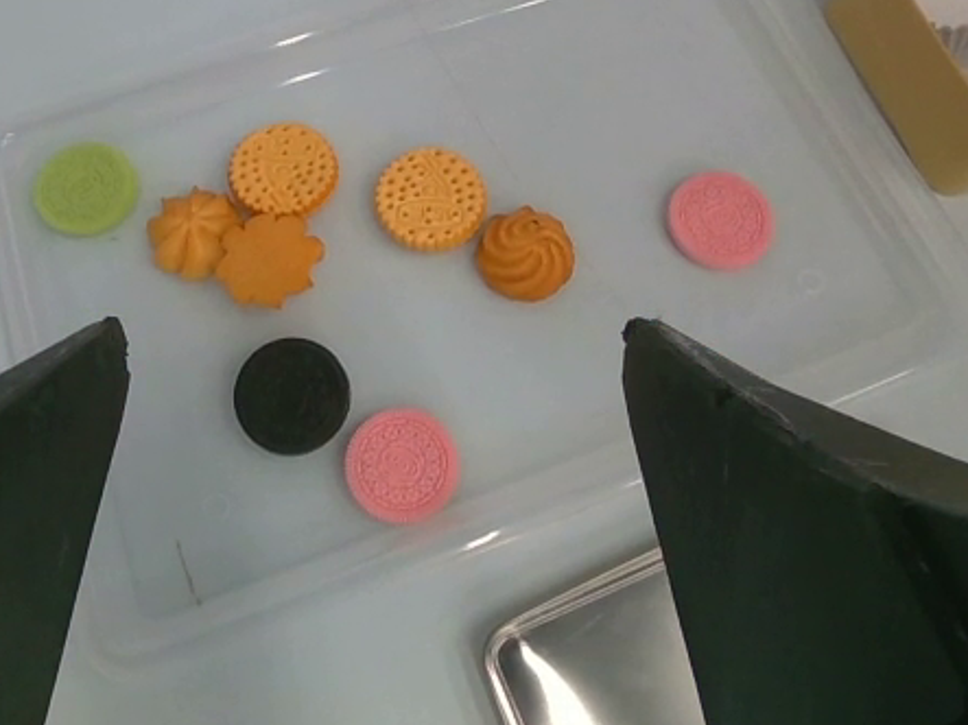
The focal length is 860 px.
Q: Which appears later when sweeping across the photo from left to right, the ridged orange swirl or the black cookie at (293, 385)?
A: the ridged orange swirl
Q: If the arm on the image's right takes whichever of the two is further right, which does it take, the black cookie at (293, 385) or the ridged orange swirl?
A: the ridged orange swirl
Q: If you read the image row by row starting at the bottom edge, which of the pale orange biscuit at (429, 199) or the black cookie at (293, 385) comes up first?
A: the black cookie
